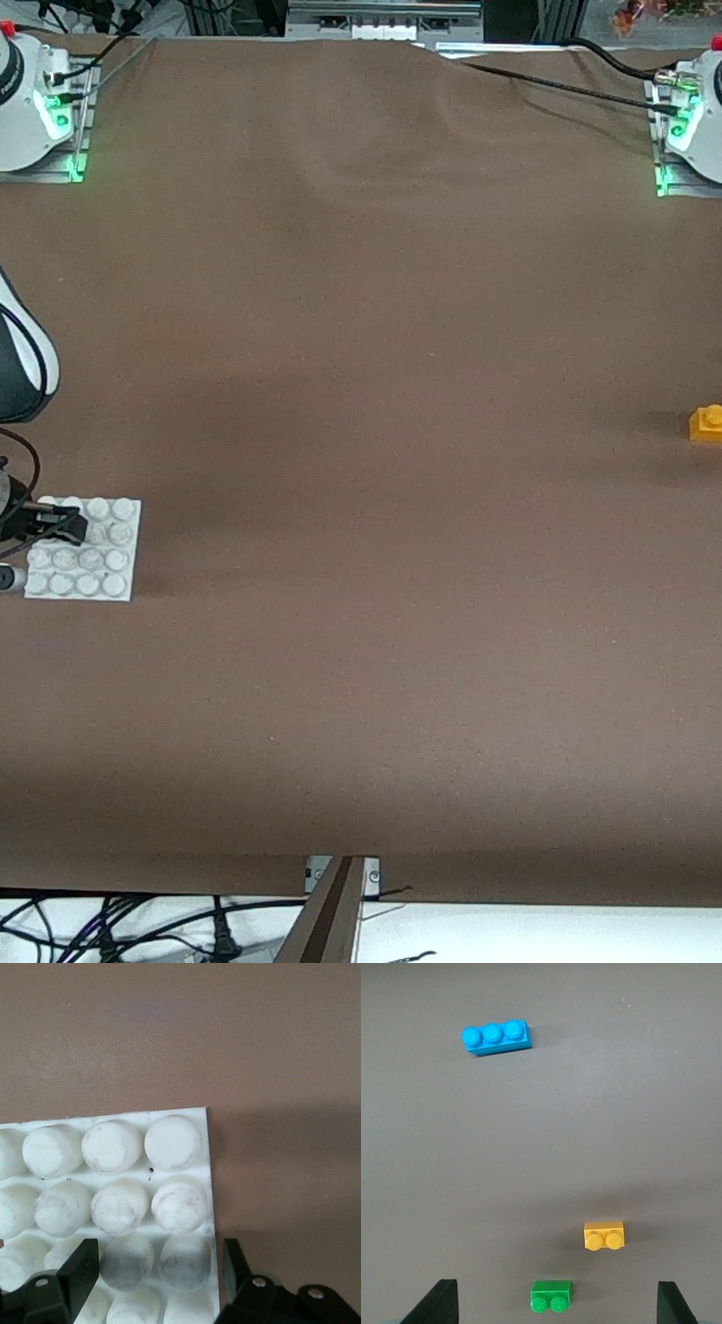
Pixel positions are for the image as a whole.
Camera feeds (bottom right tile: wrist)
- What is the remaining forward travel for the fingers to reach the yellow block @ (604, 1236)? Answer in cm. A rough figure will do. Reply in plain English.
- The yellow block @ (604, 1236) lies ahead of the gripper tips, along the gripper axis, by 37 cm.
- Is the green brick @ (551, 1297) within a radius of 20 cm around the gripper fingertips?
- no
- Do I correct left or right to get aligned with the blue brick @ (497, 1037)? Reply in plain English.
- To reach the blue brick @ (497, 1037), the hand has to go left.
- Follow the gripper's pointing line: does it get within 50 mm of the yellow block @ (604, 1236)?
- no
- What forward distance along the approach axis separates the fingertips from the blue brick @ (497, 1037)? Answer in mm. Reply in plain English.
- The remaining forward travel before the fingers are even with the blue brick @ (497, 1037) is 342 mm.
